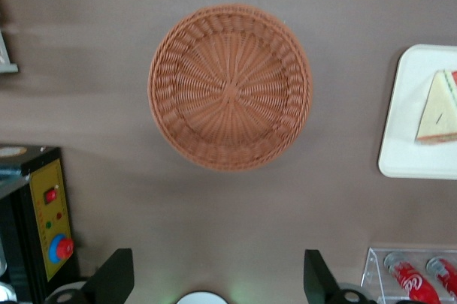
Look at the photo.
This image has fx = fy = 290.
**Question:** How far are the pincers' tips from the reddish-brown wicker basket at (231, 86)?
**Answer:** 17.3 in

